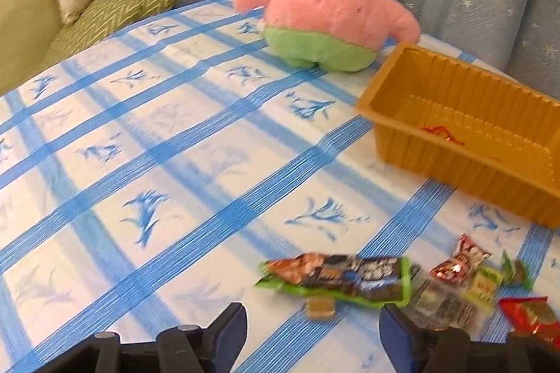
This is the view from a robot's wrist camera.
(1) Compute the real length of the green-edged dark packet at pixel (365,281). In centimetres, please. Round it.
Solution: 11 cm end to end.
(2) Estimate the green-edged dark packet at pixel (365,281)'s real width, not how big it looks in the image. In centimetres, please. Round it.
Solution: I'd say 3 cm.
